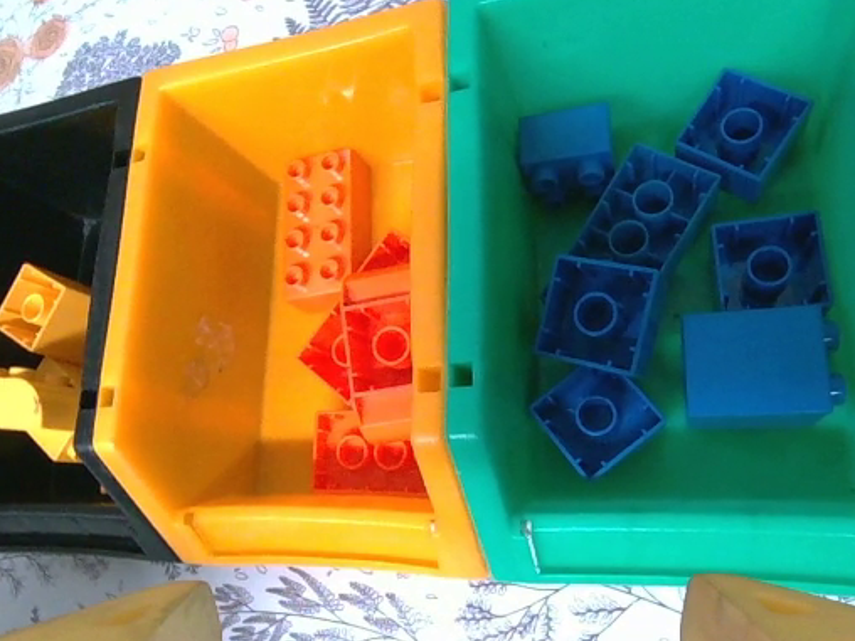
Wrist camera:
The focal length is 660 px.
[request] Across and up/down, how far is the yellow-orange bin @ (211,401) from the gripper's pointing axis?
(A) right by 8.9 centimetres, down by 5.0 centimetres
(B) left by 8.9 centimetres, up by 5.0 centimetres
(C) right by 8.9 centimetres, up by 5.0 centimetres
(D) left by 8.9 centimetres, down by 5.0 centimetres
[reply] D
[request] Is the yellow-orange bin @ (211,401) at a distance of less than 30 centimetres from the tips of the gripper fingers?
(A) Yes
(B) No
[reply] A
